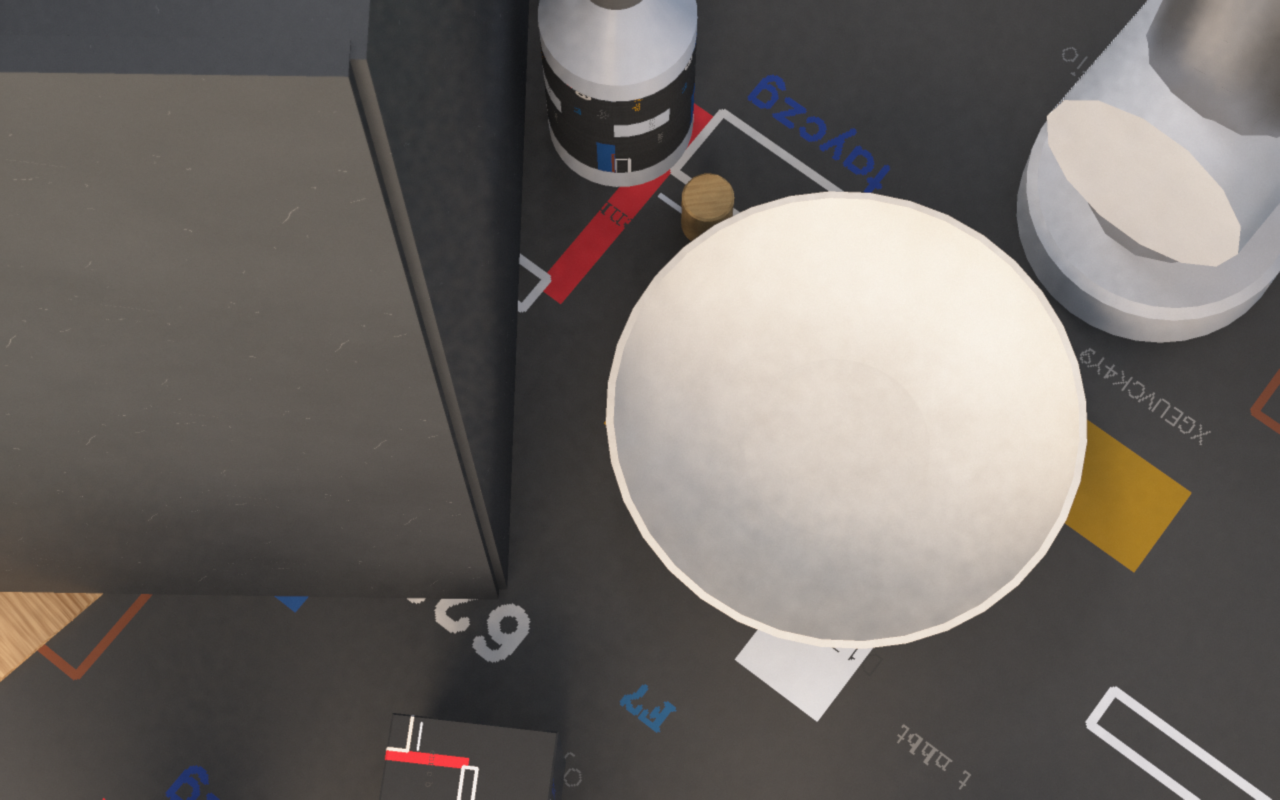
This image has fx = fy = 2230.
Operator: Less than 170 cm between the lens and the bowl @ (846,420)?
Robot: Yep.
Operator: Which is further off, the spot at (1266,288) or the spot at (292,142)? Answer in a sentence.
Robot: The farther one is the spot at (1266,288).
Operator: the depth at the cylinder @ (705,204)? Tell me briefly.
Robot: Close to 95.0 cm.
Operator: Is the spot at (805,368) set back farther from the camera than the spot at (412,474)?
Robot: Yep.
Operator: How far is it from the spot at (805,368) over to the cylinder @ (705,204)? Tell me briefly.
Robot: Around 8.2 cm.
